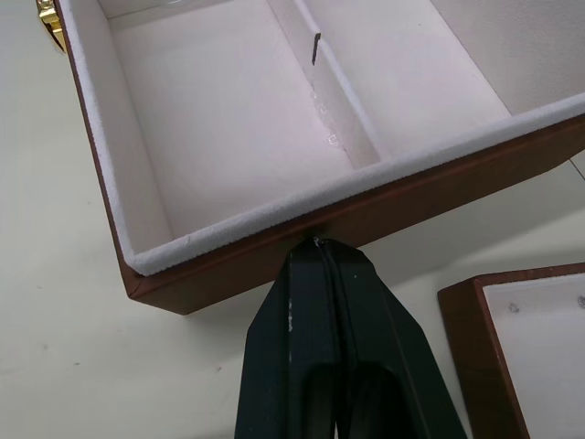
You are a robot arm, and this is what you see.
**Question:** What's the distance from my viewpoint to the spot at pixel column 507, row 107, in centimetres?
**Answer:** Its depth is about 16.2 cm.

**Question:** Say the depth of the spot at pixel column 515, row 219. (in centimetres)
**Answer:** That's 14.7 cm.

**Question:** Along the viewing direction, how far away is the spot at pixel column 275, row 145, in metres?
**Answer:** It's 0.150 m away.

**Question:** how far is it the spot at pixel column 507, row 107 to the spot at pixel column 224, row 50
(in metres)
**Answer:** Roughly 0.133 m in a straight line.

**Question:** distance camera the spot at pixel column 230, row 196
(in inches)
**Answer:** The camera is 5.6 in from the spot at pixel column 230, row 196.

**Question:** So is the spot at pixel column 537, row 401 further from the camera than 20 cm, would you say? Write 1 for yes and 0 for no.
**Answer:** 0

